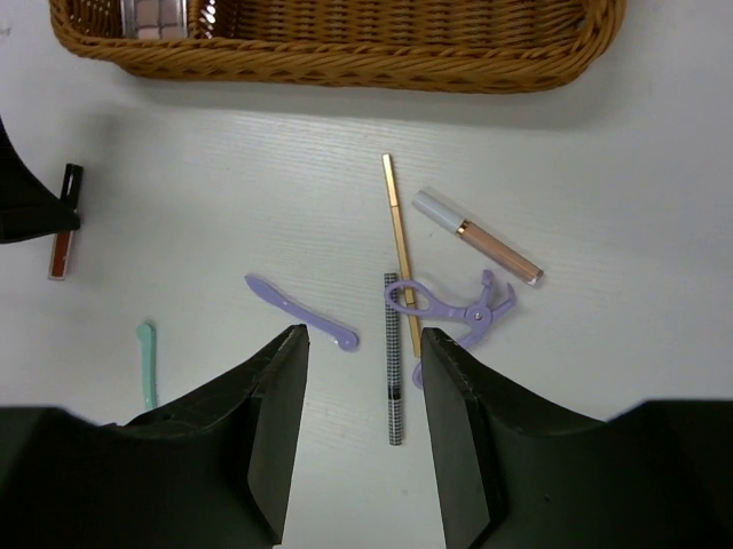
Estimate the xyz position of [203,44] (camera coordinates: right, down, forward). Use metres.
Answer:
(-0.110, -0.158, 0.308)

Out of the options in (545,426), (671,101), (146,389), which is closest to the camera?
(545,426)

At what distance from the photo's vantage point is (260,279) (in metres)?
0.363

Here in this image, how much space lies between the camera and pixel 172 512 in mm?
57

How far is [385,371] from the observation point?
34.2 centimetres

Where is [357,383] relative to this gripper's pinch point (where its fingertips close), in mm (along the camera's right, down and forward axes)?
(-4, 65, 198)

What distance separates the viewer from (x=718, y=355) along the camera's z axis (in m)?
0.294

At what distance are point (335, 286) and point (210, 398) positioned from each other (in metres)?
0.264

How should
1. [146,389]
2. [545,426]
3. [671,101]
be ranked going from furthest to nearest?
1. [146,389]
2. [671,101]
3. [545,426]

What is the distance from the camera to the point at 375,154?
0.342 metres

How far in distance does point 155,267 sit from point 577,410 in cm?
35.1

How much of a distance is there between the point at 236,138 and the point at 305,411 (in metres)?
0.226

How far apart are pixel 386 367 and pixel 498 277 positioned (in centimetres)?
10.6

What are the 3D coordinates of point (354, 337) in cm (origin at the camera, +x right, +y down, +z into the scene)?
(-0.6, 5.0, 34.3)

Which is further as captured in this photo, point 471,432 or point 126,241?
point 126,241

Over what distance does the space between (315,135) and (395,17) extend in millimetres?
104

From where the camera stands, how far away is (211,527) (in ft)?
0.222

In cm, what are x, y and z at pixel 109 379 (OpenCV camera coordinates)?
(-22.4, 9.5, 39.7)

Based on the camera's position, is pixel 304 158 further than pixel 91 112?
No

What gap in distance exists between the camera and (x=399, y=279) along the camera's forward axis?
0.340m

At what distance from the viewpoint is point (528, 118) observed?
1.043 feet

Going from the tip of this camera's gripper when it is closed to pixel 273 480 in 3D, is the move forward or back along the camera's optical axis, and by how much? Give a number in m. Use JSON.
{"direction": "back", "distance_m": 0.048}

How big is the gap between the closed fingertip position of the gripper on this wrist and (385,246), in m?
0.197

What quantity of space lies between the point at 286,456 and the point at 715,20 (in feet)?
1.222

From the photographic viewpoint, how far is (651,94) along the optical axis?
30.1 centimetres

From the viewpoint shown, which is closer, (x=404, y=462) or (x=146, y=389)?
(x=404, y=462)

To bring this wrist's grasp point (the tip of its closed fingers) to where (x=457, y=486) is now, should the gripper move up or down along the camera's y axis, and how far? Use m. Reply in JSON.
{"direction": "down", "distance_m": 0.024}
